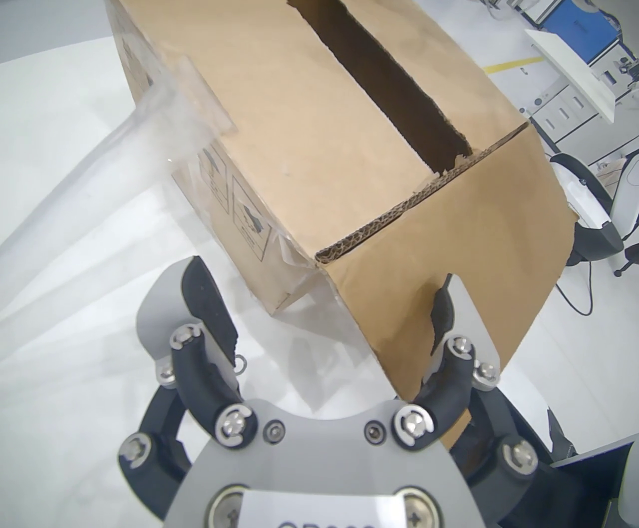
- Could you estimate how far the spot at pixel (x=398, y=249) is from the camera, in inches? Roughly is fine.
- That's 5 in.
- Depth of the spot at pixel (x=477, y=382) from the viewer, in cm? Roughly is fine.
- Looks like 8 cm.
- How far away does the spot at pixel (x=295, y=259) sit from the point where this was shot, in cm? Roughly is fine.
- Depth: 11 cm.
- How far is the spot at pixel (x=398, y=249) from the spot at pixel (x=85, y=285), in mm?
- Straight line: 265 mm.
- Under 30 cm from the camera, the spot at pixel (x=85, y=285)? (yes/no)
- yes
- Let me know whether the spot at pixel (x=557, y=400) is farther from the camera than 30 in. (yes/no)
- yes
